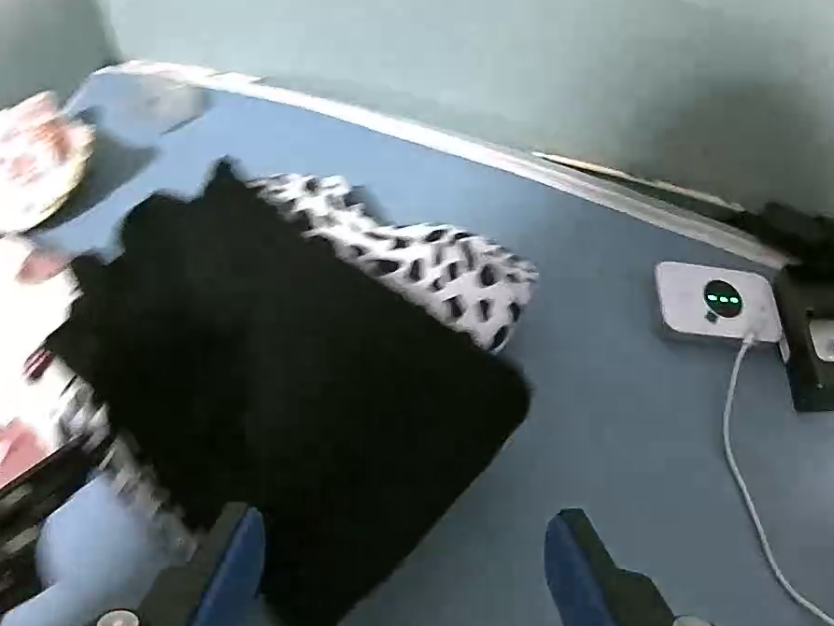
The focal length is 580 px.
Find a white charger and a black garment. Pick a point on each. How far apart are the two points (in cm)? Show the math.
White charger: at (713, 303), depth: about 41.3 cm
Black garment: at (301, 401), depth: about 31.4 cm
Offset across the image: about 31.6 cm
Depth offset = 41.3 - 31.4 = 9.9 cm
Straight-line distance = sqrt(offset across the image^2 + depth offset^2) = sqrt(31.6^2 + 9.9^2) = 33.1 cm
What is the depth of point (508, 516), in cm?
35.3
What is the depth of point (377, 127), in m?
0.53
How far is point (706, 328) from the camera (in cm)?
40.4
